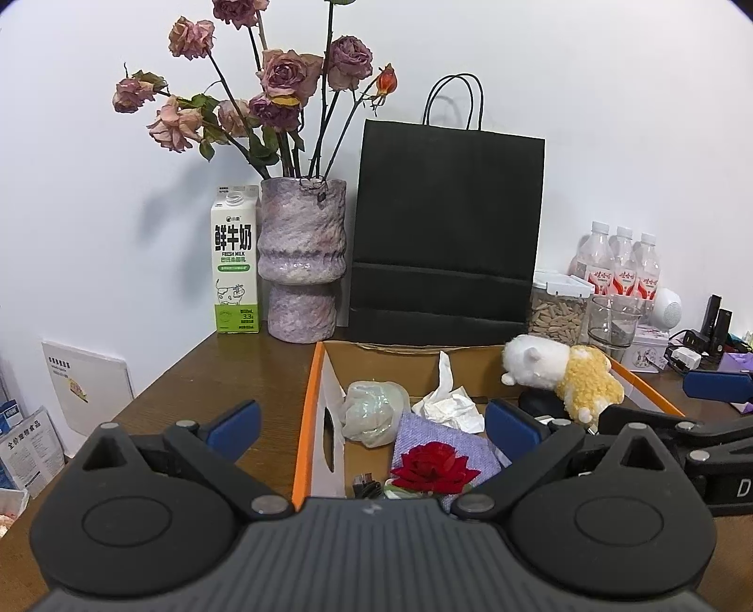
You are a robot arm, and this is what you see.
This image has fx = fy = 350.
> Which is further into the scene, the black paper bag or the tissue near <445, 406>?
the black paper bag
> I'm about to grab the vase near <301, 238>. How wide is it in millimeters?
126 mm
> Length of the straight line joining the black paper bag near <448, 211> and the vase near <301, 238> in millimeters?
201 mm
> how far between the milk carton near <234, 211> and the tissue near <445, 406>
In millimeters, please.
403 mm
